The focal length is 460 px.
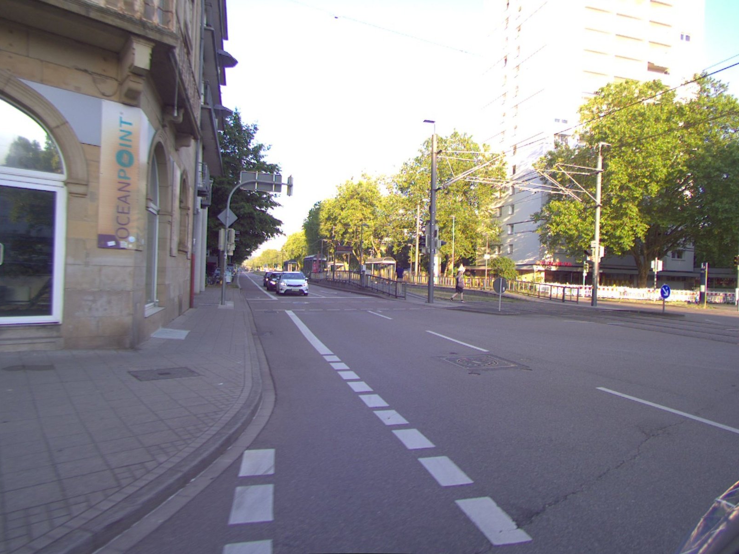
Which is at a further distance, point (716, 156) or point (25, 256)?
point (716, 156)

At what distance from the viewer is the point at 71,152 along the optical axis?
22.1ft

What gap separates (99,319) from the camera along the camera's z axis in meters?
7.04

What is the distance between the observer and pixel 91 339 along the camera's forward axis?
275 inches

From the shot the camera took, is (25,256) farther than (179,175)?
No

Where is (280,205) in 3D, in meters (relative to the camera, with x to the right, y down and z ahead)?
(-7.53, -5.83, 38.69)

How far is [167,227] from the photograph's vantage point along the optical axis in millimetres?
10486

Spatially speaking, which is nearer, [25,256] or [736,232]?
[25,256]

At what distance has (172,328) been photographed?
992 centimetres

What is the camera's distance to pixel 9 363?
18.8ft

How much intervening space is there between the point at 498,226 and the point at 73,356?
64.0m

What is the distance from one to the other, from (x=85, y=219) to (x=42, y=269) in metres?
0.95

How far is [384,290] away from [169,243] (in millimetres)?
18258

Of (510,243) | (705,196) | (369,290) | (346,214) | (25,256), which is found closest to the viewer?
(25,256)

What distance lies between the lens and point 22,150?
6.56 meters

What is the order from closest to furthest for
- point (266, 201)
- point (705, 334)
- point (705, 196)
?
point (705, 334)
point (266, 201)
point (705, 196)

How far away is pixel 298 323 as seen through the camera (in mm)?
13159

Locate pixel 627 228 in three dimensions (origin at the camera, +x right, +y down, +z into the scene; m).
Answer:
(23.16, -4.22, 41.43)

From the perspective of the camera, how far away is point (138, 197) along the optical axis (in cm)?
741

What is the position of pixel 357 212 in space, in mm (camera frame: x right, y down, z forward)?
(-1945, -10304, 75421)

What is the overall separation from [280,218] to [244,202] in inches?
194

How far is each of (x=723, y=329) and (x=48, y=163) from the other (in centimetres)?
1630

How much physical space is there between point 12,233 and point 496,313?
14.3m
